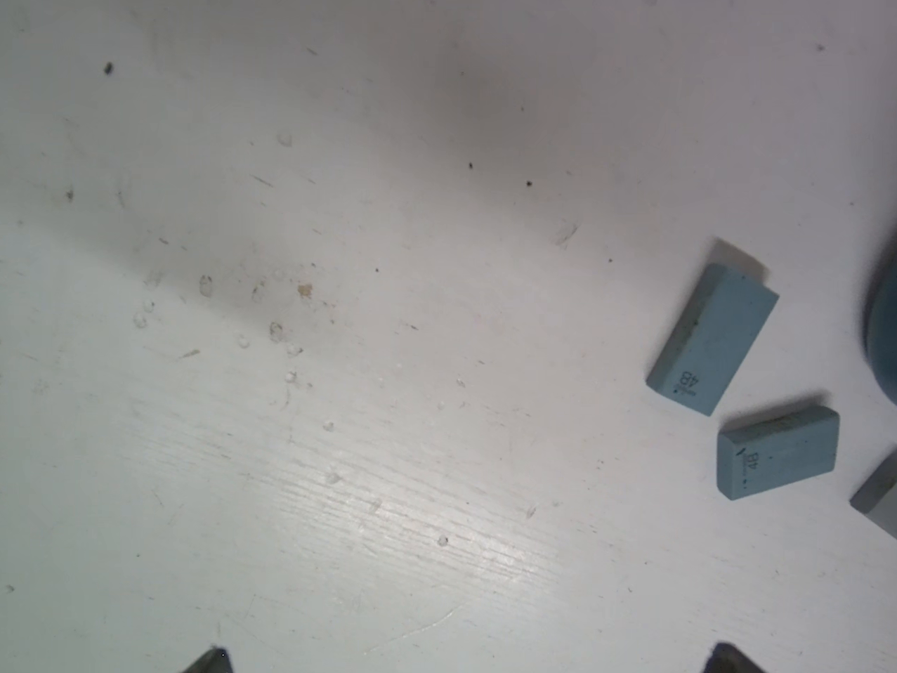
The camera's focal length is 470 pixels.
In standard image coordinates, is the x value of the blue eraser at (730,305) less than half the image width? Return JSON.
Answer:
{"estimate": "no"}
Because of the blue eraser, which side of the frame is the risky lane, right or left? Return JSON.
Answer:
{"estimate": "right"}
